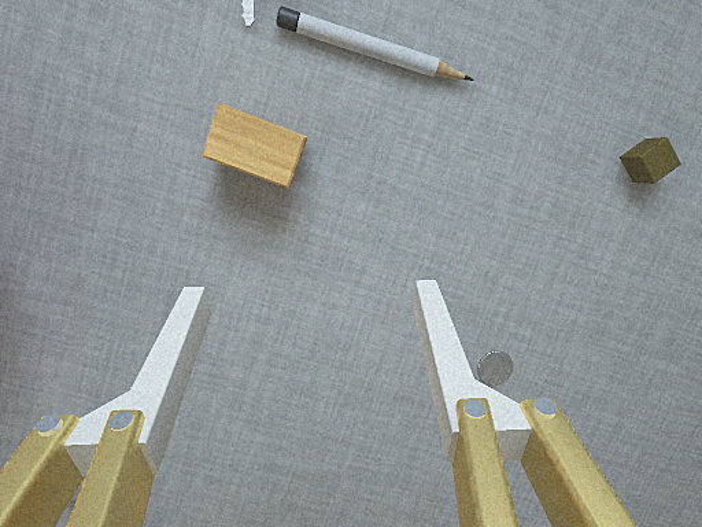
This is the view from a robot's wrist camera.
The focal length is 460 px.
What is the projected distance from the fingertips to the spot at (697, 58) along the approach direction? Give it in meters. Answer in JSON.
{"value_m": 0.194}
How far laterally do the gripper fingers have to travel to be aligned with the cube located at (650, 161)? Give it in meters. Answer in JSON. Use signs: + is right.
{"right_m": 0.200}
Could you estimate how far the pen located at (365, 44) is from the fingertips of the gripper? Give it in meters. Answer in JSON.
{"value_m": 0.181}
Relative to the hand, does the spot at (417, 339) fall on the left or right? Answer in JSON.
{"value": "right"}
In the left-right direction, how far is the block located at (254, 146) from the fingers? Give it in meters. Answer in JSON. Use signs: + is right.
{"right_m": -0.034}
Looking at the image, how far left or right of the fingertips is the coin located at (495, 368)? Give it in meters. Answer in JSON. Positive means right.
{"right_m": 0.116}
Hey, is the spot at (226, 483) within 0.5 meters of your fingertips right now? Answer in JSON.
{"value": true}
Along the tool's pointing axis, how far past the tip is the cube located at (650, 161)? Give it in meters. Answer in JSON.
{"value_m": 0.149}
